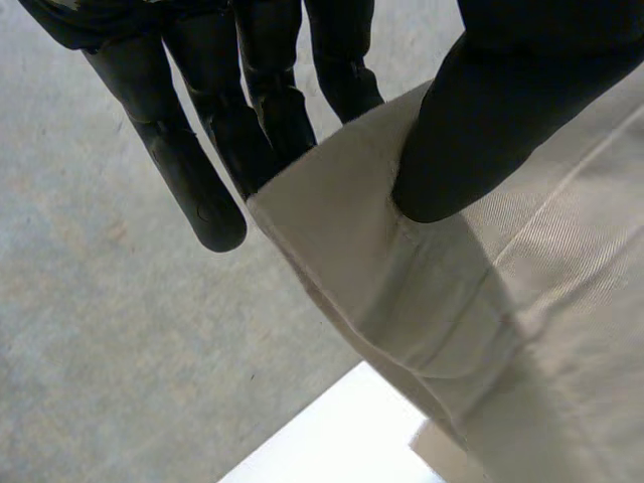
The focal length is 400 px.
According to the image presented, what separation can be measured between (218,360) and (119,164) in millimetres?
341

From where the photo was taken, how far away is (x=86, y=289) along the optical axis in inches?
22.60

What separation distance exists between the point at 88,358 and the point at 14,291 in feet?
0.447

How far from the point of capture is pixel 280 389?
663mm

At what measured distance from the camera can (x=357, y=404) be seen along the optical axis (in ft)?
1.954

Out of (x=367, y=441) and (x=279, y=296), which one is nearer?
(x=367, y=441)

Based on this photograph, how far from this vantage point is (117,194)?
594mm

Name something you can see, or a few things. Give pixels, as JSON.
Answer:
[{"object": "garment", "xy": [423, 302]}]

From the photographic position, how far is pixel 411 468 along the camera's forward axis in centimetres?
42.4

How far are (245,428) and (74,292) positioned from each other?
13.20 inches

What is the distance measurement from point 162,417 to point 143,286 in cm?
20.3

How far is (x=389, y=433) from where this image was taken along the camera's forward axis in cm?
49.4

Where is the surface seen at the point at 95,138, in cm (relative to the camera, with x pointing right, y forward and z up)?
(-34.1, 58.7, 16.0)

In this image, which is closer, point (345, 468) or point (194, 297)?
point (345, 468)

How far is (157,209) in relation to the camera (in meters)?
0.612

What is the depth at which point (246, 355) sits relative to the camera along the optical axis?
647 mm

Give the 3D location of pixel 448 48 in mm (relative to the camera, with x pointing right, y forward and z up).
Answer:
(259, 812, 406)

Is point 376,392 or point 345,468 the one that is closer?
point 345,468
